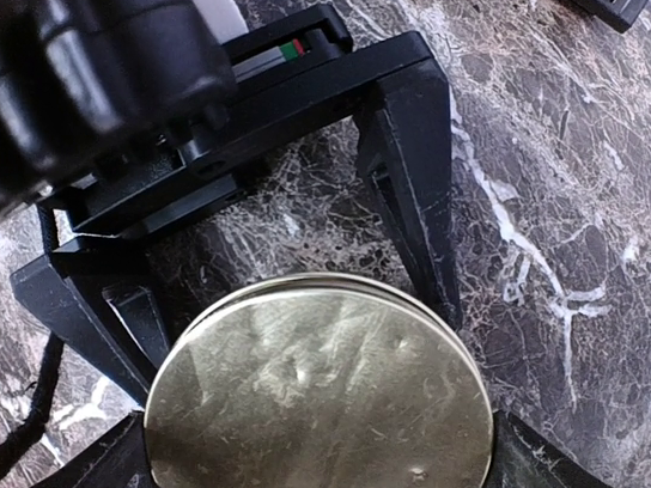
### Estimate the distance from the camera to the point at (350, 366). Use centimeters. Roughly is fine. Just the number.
9

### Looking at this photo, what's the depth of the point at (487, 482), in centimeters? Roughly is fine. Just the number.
9

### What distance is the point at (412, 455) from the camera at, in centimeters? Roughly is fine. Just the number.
8

